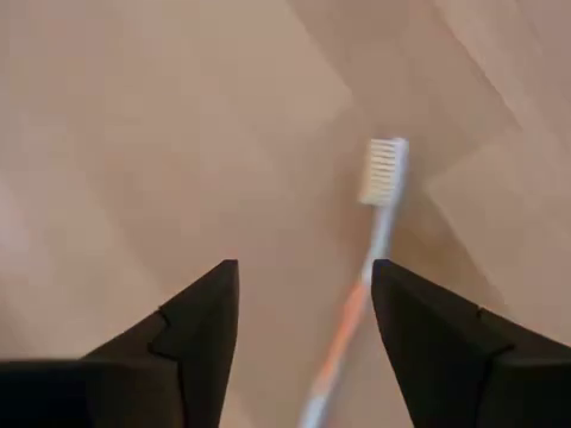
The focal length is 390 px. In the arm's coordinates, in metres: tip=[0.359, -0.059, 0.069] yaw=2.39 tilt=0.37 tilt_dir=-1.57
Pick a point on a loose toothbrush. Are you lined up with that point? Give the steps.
Loose toothbrush: at (381, 231)
Going straight down, the gripper lands at: (337, 236)
Offset right in the image ≈ 0.021 m
Offset up in the image ≈ 0.003 m
Image right, in the arm's axes = (cos(yaw), sin(yaw)) = (cos(2.39), sin(2.39)) = (-0.731, 0.683)
Image up, in the arm's axes = (-sin(yaw), cos(yaw)) = (-0.683, -0.731)
Move = offset right × image right + offset up × image up = 0.021 × (-0.731, 0.683) + 0.003 × (-0.683, -0.731) = (-0.017, 0.012) m
New position = tip + move = (0.359, -0.059) + (-0.017, 0.012) = (0.342, -0.047) m
Length of the move = √((-0.017)² + 0.012²) = 0.021 m
Lined up (within 0.02 m)? 0.021 ≥ 0.02, so no
